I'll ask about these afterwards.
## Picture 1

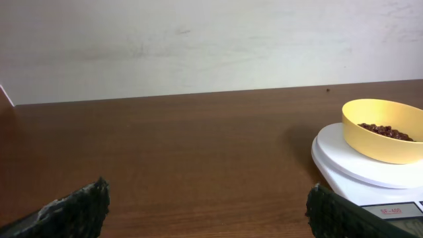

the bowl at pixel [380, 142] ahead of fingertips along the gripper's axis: 15.6 cm
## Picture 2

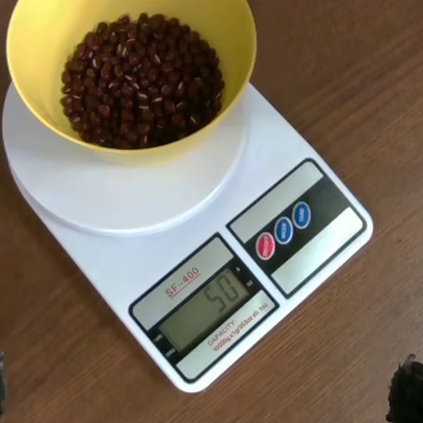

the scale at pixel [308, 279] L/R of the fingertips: right
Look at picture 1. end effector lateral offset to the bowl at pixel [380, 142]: right 21.1 cm
